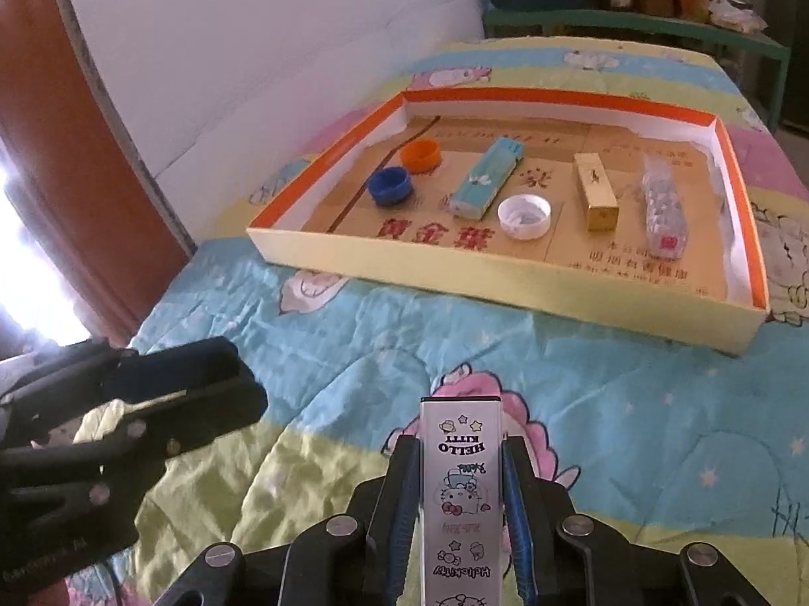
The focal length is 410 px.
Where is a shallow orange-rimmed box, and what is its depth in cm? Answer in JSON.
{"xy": [649, 308], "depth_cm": 16.6}
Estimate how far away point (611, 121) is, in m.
0.301
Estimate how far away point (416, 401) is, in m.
0.179
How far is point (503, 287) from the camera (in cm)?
19.2
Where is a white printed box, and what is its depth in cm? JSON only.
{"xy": [458, 430], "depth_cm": 12.0}
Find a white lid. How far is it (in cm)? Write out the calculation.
Position in the image: (524, 216)
Edges: (498, 217), (550, 217)
Size in pixels = 550 − 498 = 52 px
Physical size ≈ 3.1 cm
Depth = focal length × physical size / size in pixels = 410 × 3.1 / 52 = 24.4 cm
